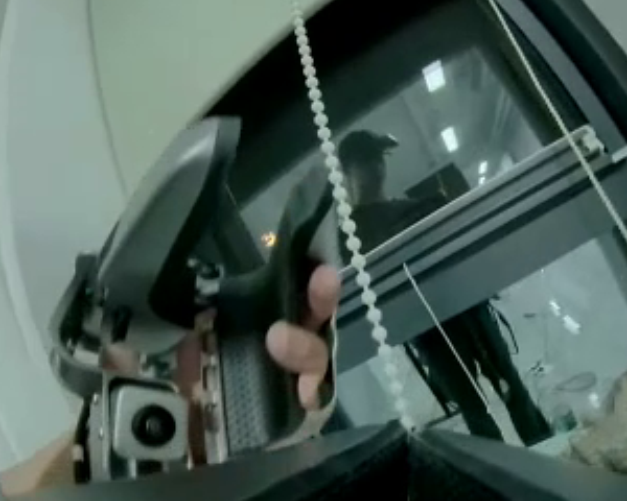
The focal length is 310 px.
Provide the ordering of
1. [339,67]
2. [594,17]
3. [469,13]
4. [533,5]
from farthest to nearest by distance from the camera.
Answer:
[339,67] → [469,13] → [533,5] → [594,17]

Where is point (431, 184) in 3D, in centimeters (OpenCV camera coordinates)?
(16.4, -9.6, 42.1)

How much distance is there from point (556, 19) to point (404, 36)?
23.2 cm

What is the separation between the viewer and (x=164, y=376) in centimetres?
15.1

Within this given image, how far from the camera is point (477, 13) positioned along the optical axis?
0.368 m

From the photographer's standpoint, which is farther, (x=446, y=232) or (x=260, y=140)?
(x=260, y=140)

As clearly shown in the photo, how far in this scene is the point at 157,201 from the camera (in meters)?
0.099

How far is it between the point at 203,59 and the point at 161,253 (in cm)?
56.7

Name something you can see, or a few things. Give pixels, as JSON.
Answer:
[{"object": "bead chain", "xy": [329, 145]}]

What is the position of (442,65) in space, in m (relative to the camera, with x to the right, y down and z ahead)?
(0.178, -0.284, 0.409)

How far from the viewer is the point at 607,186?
0.277m

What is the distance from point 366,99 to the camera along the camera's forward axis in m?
0.469

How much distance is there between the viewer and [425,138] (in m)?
0.426

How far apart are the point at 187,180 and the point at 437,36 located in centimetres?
49.2

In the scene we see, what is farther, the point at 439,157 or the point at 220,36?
the point at 220,36

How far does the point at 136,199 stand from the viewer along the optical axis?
0.114 metres

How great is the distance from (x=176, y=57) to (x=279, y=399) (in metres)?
0.663

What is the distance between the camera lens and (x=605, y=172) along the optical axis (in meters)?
0.277
